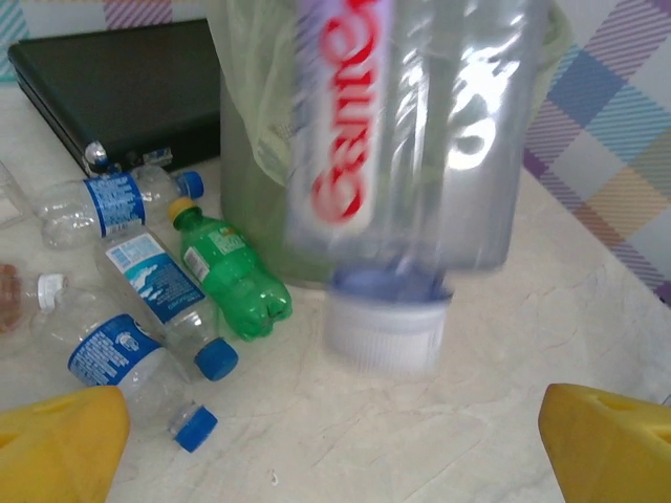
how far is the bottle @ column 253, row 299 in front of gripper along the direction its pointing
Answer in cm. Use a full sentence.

The along-axis distance from the fingertips to the bottle @ column 253, row 299 works out to 23.9 cm.

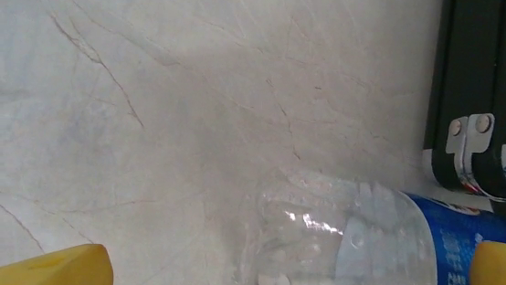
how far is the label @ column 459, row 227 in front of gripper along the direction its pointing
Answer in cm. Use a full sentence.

The along-axis distance from the fingertips to the label @ column 459, row 227 works out to 1.1 cm.

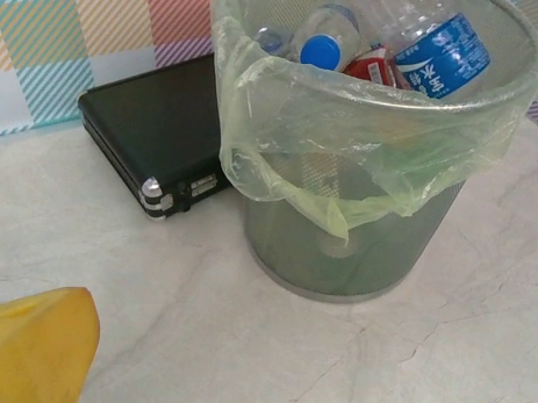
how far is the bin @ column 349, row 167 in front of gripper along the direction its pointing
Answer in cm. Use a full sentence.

The along-axis distance from the fingertips to the bin works out to 20.0 cm.

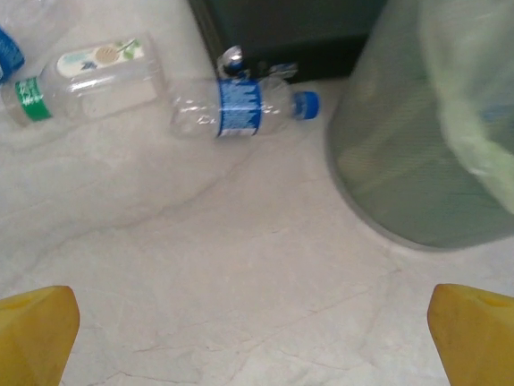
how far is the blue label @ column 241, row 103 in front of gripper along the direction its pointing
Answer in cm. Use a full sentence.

The along-axis distance from the fingertips to the blue label @ column 241, row 103 works out to 26.1 cm.

